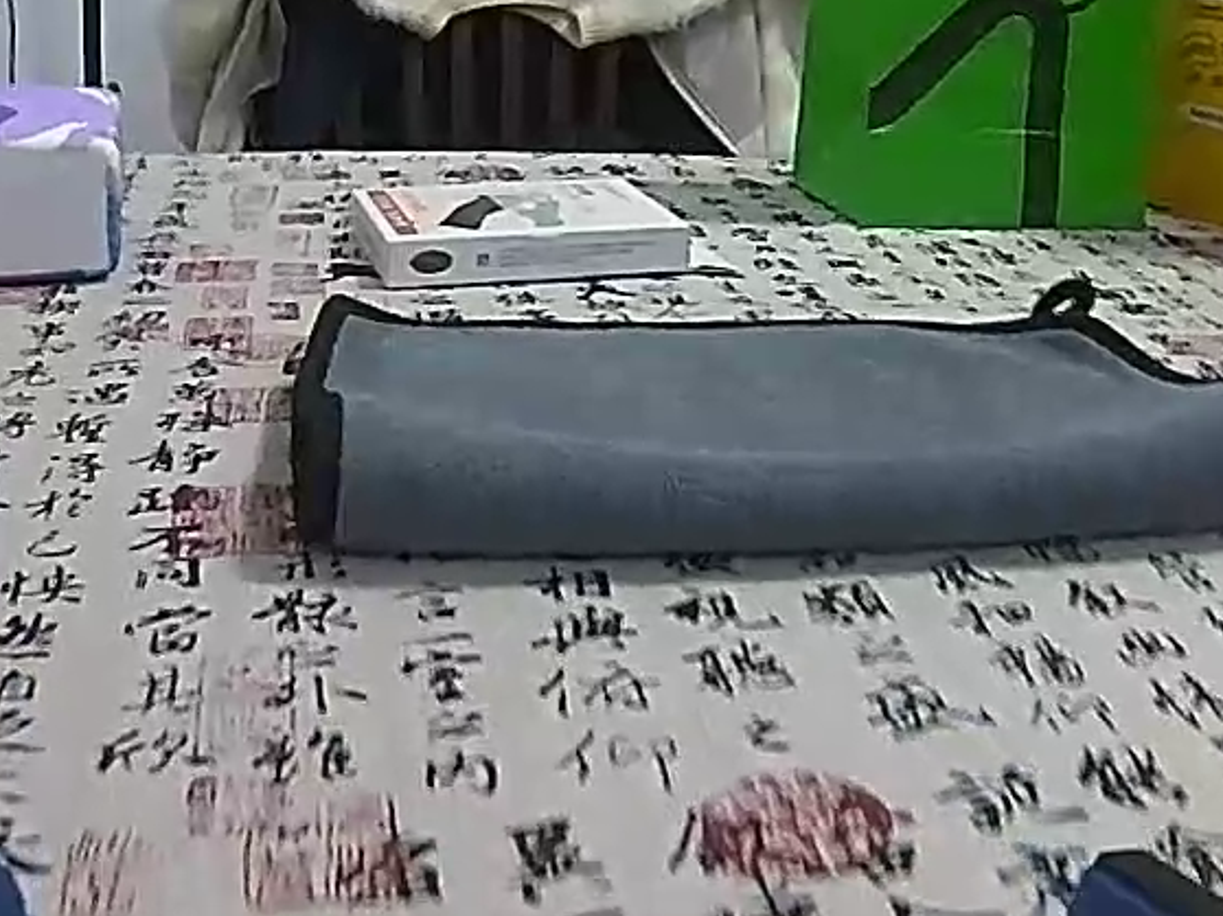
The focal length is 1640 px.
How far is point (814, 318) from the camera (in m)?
0.65
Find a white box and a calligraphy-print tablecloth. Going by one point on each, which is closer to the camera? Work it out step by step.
White box: at (522, 233), depth ≈ 68.2 cm
Calligraphy-print tablecloth: at (562, 868), depth ≈ 30.8 cm
Comparison: 30.8 < 68.2
Answer: calligraphy-print tablecloth
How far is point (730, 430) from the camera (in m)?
0.47
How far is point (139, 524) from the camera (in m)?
0.45
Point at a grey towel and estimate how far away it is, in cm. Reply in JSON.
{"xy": [792, 424], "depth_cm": 48.0}
